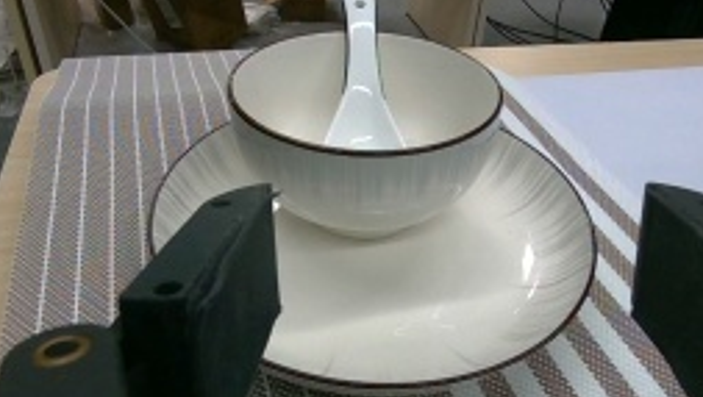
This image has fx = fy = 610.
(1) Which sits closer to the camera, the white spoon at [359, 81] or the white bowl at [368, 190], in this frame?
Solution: The white bowl
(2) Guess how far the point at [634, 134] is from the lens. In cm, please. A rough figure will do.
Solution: About 37 centimeters
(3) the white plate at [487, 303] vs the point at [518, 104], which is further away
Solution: The point at [518, 104]
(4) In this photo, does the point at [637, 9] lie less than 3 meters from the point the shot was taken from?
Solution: Yes
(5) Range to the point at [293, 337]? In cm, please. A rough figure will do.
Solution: About 23 centimeters
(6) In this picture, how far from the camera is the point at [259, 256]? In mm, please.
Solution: About 93 millimeters
